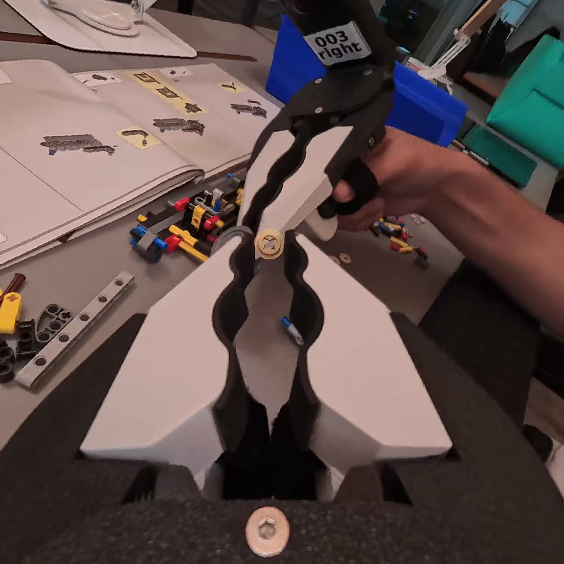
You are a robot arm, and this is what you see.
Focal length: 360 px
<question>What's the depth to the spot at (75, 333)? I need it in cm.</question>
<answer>19.0</answer>
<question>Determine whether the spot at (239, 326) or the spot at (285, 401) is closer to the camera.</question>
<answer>spot at (239, 326)</answer>
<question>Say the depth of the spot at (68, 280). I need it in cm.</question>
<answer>21.8</answer>
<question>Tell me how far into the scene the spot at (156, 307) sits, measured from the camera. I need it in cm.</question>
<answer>9.9</answer>
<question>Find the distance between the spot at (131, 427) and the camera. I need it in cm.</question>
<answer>6.7</answer>
